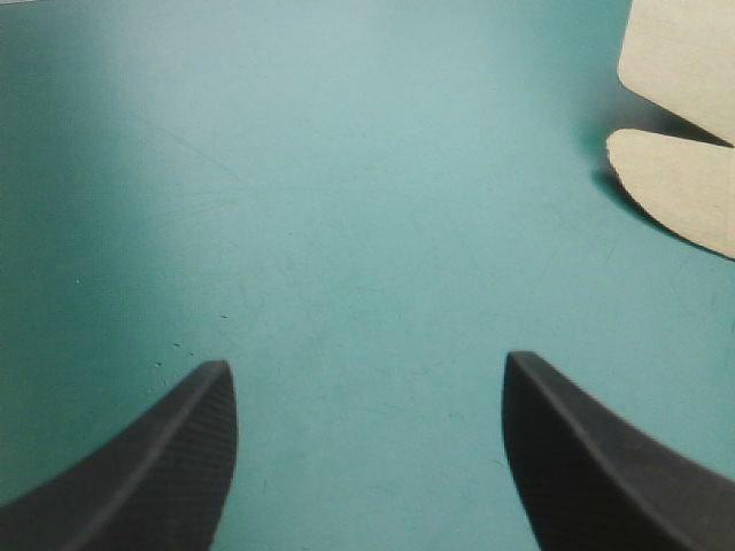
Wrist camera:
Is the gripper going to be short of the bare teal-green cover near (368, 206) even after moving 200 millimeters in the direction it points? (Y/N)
Y.
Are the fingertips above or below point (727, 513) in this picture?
Above.
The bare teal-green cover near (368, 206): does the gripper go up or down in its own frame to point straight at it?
Down.
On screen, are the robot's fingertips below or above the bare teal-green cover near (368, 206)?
Below.
